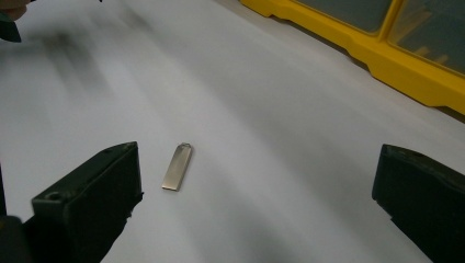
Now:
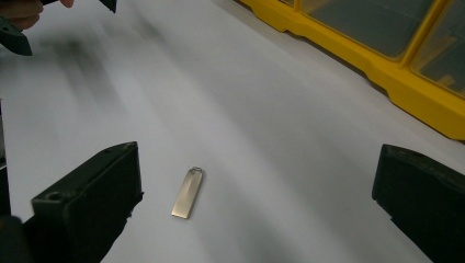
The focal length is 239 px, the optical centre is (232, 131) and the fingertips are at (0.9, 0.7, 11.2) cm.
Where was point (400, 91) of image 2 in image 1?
[380, 64]
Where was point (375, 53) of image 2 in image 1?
[355, 29]
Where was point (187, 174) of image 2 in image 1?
[176, 150]
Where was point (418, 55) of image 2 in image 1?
[394, 28]
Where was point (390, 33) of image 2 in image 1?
[367, 8]
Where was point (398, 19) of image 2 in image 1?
out of view
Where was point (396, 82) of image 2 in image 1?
[376, 56]
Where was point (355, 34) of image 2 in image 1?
[336, 13]
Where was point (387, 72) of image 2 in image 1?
[367, 47]
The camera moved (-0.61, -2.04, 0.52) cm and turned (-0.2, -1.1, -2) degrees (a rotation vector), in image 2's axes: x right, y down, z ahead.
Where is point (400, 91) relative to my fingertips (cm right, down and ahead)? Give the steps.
In image 1: (380, 64)
Lens distortion: small
Corrected for the turn = (380, 64) rotated by (0.2, 1.1, 2) degrees = (389, 68)
Disparity in y = 68 - 91 = -23 px
Pixels from centre = 68 - 131 = -63 px
Depth = (focal length × move down - pixels from centre × move ahead) / disparity = (239 × (-2.04) - (-63) × 0.52) / (-23) = (-487.56 - (-32.76)) / (-23) = -454.8 / (-23) = 19.8 cm
Right of the camera ≈ 14.1 cm
Down from the camera ≈ -3.3 cm
Offset = (right, down, depth) - fingertips = (14.1, -3.3, 19.8) - (0.9, 0.7, 11.2) = (13.2, -4.0, 8.6) cm
Between the fingers? no
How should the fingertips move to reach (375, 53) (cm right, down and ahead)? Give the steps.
In image 1: (355, 29)
Lens distortion: small
Corrected for the turn = (355, 29) rotated by (0.2, 1.1, 2) degrees = (365, 31)
Disparity in y = 31 - 53 = -22 px
Pixels from centre = 31 - 131 = -100 px
Depth = (focal length × move down - pixels from centre × move ahead) / disparity = (239 × (-2.04) - (-100) × 0.52) / (-22) = (-487.56 - (-52)) / (-22) = -435.56 / (-22) = 19.8 cm
Right of the camera ≈ 12.0 cm
Down from the camera ≈ -6.5 cm
Offset = (right, down, depth) - fingertips = (12.0, -6.5, 19.8) - (0.9, 0.7, 11.2) = (11.1, -7.2, 8.6) cm
Between the fingers? no
